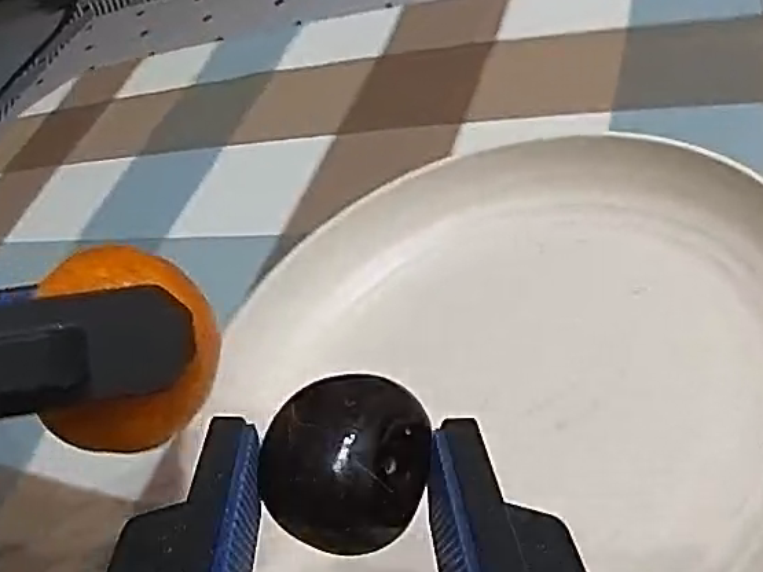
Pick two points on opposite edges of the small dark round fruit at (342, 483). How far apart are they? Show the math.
Real size ≈ 2.6 cm
Opposite edges: (335, 554), (353, 374)
Size in the image = √((353 - 335)² + (554 - 374)²) = 181 px
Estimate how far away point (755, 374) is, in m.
0.21
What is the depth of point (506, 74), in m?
0.37
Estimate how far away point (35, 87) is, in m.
1.94
